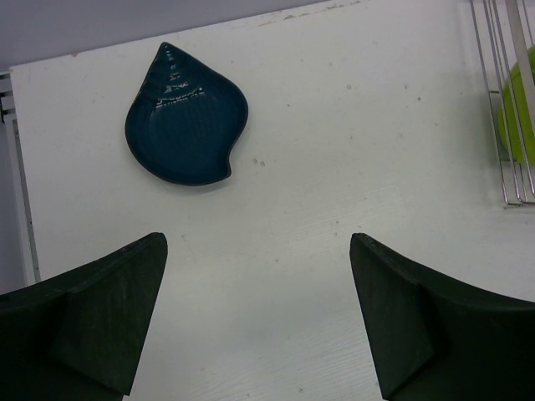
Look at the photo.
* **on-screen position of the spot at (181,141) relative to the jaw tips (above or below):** above
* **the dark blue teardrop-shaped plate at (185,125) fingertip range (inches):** 12.2
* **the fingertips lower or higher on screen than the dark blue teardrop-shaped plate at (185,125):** lower
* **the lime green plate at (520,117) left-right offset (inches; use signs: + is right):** 12.7
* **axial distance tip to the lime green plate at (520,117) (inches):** 10.3
